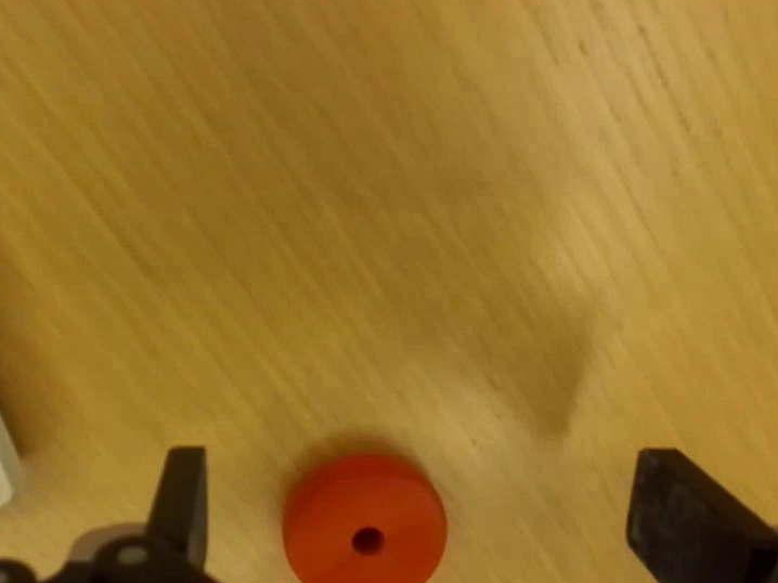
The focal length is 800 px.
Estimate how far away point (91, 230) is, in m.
0.161
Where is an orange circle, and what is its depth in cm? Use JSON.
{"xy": [362, 514], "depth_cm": 17.5}
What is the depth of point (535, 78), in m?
0.155
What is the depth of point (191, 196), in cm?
16.0
